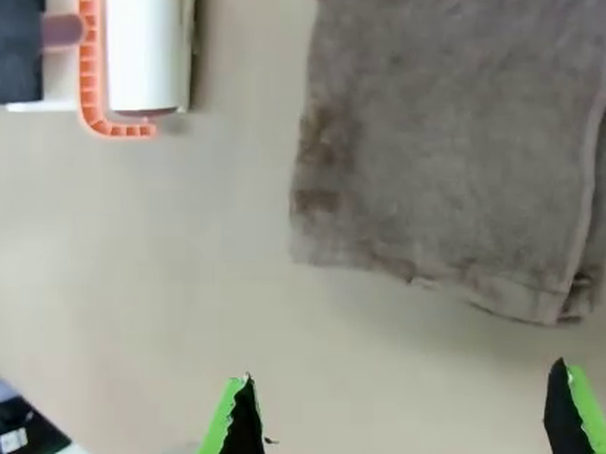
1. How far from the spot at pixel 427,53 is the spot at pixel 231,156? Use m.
Roughly 0.140 meters in a straight line.
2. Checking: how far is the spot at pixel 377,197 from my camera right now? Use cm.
Approximately 24.1 centimeters.
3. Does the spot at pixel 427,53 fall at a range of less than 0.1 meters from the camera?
No.
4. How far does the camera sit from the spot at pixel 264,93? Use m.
Approximately 0.301 meters.
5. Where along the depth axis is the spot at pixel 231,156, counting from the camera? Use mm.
Depth: 320 millimeters.
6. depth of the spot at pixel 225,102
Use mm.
Its depth is about 318 millimeters.
